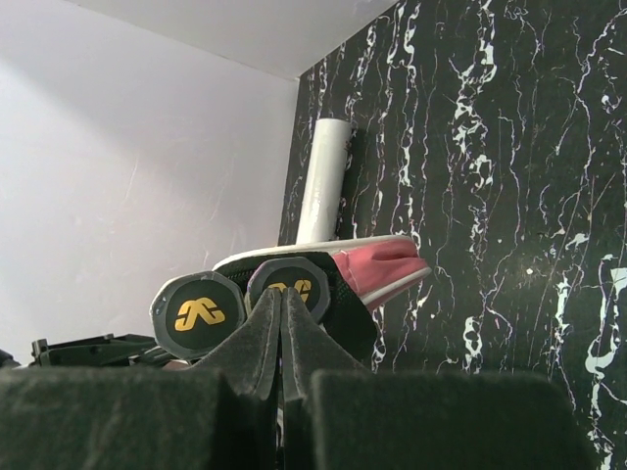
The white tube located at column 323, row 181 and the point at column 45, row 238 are 54.1 centimetres apart.
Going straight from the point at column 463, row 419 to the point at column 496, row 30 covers 60.1 centimetres.
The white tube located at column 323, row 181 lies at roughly 74.2 centimetres from the camera.
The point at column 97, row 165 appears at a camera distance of 82.5 centimetres.
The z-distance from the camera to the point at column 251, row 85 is 100.0 centimetres.
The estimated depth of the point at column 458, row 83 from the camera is 56.9 centimetres.
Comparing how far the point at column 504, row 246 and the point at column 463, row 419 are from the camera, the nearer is the point at column 463, row 419.
